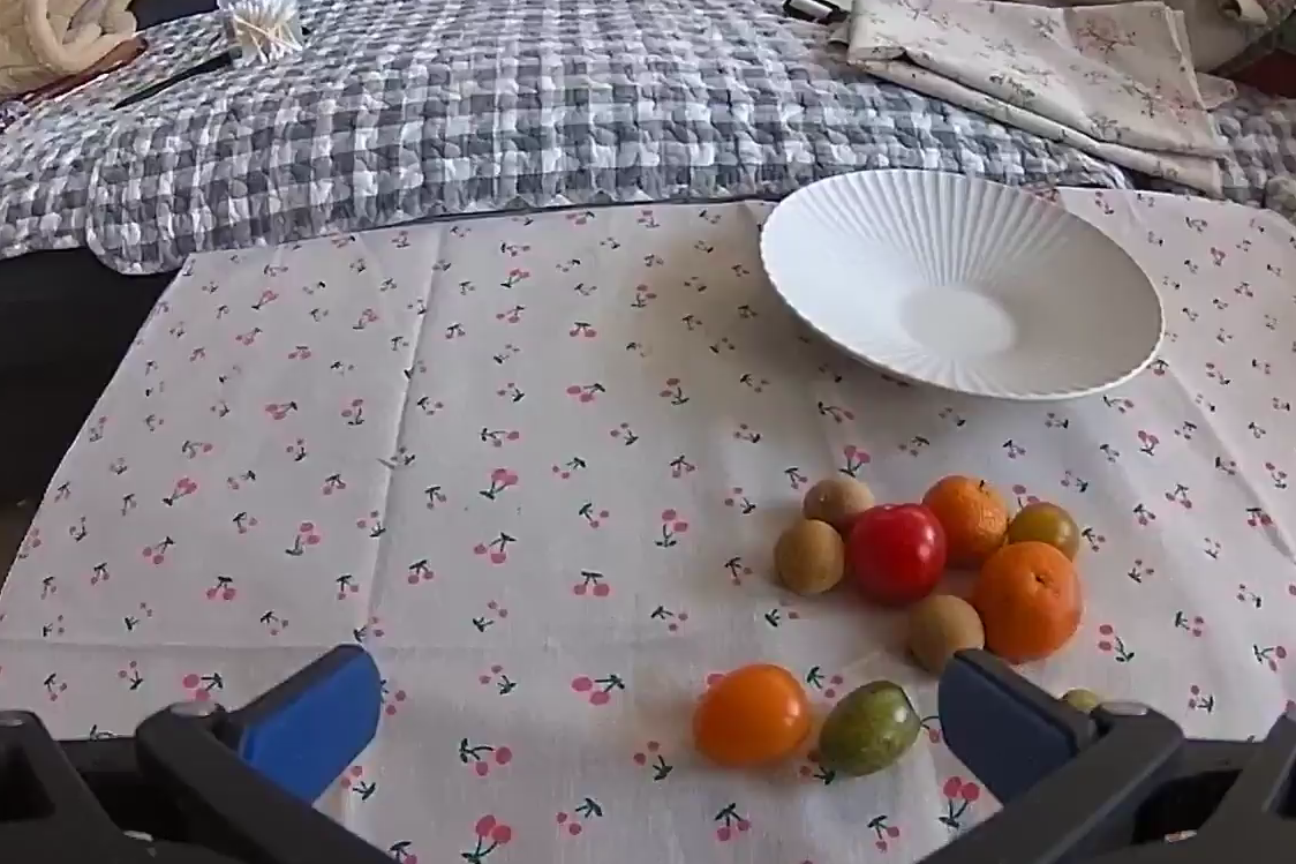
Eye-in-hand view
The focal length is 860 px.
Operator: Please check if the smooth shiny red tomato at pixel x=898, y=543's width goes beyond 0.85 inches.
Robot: Yes
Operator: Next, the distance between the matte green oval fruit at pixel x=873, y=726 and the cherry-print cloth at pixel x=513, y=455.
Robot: Straight line: 7.9 inches.
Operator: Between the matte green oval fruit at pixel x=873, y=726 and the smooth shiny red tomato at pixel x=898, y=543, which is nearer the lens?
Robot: The closer one is the matte green oval fruit.
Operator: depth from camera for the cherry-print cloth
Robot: I'd say 15.0 inches.
